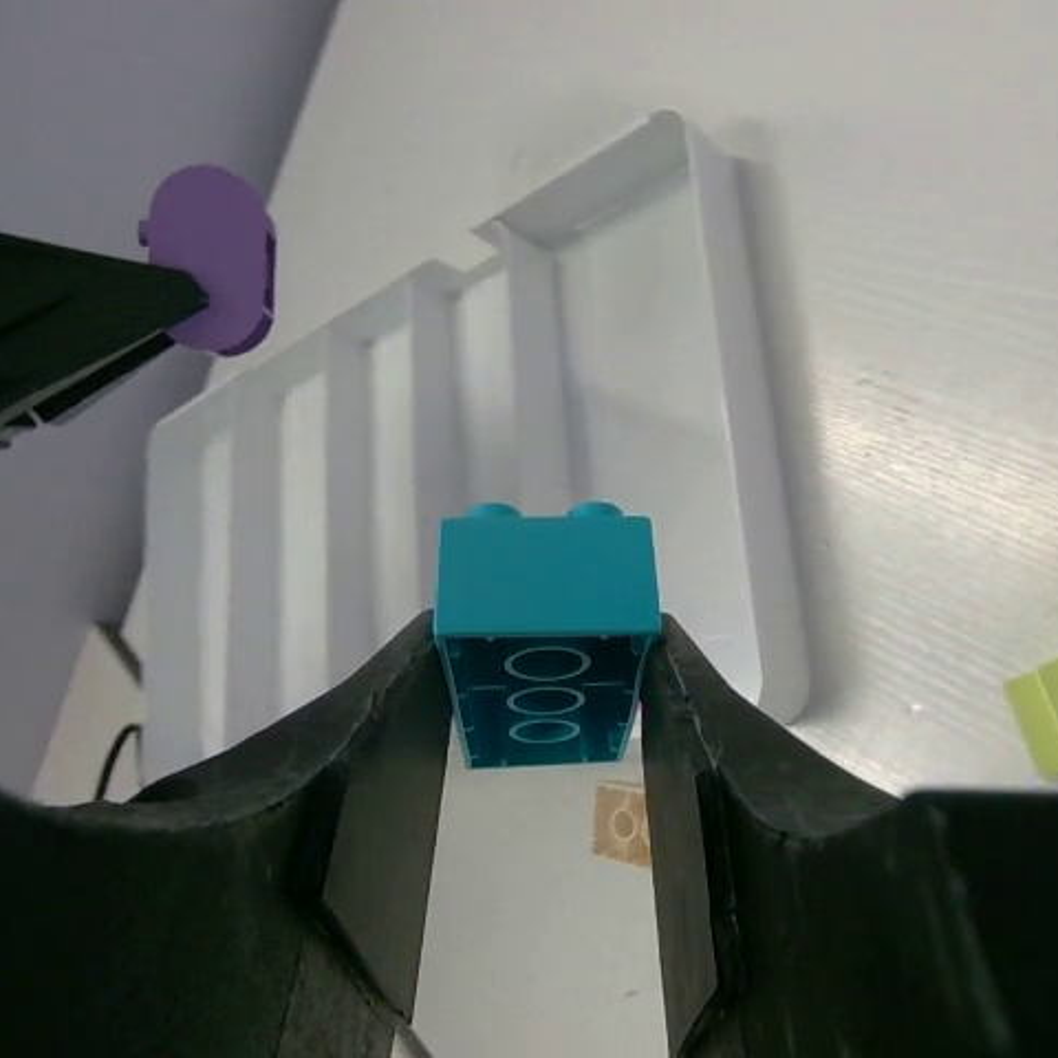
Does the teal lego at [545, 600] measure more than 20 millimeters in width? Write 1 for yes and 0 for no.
1

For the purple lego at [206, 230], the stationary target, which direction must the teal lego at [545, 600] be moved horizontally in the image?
left

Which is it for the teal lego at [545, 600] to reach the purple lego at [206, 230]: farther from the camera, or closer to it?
farther

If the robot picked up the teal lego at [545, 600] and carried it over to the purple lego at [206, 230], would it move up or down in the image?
up

